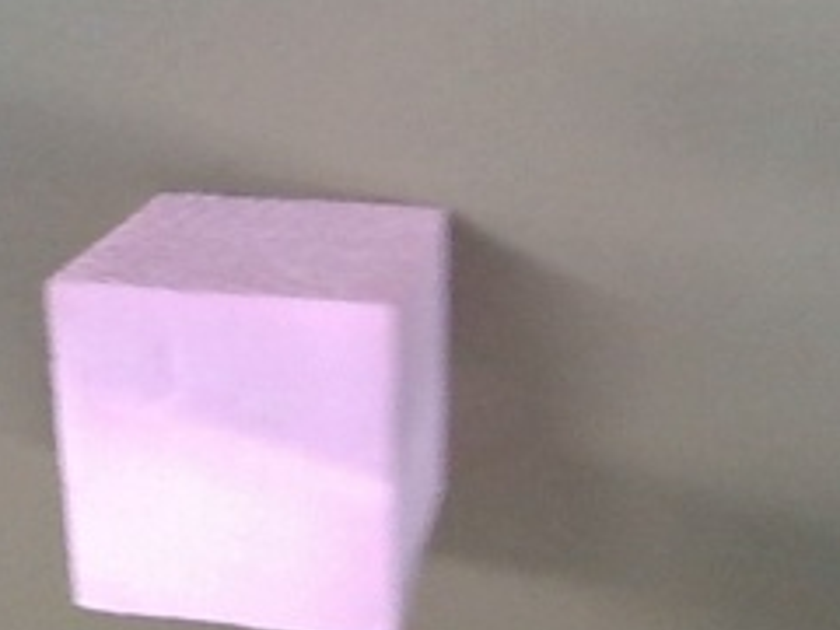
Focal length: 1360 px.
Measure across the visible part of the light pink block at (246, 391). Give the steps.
Real size ≈ 8.1 cm
Endpoints: (246, 201), (246, 624)
Size in pixels = 624 − 201 = 423 px
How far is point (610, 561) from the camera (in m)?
0.285
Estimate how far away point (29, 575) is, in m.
0.315
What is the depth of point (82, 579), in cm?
24.1
